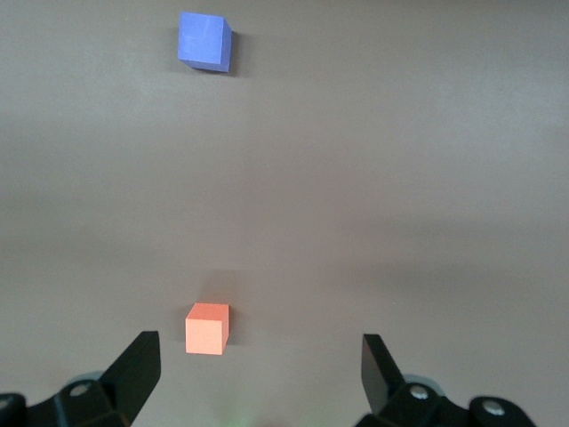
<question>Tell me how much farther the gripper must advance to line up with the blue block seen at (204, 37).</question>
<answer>33.4 cm.</answer>
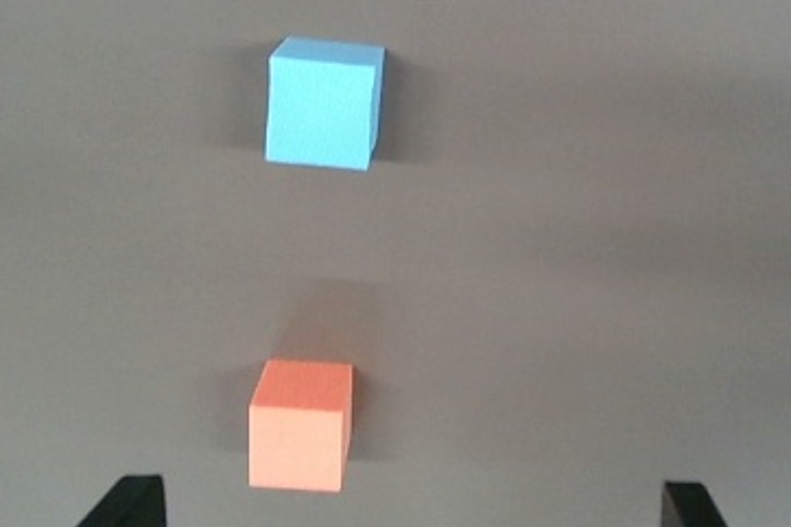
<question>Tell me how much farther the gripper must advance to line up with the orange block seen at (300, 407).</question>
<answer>37.2 cm.</answer>
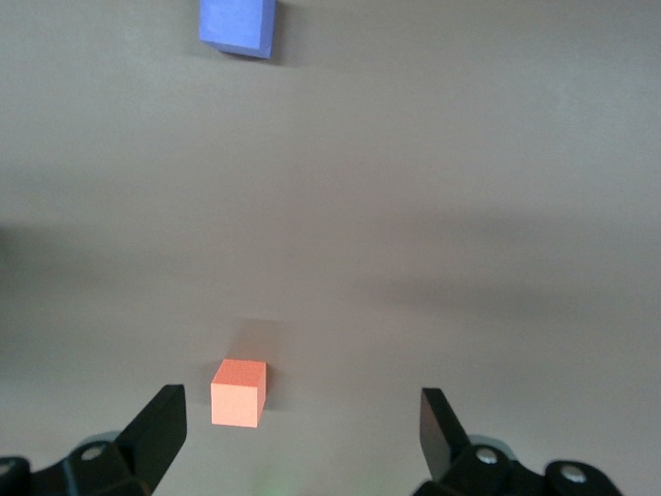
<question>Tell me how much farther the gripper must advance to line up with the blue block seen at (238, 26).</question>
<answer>24.9 cm.</answer>
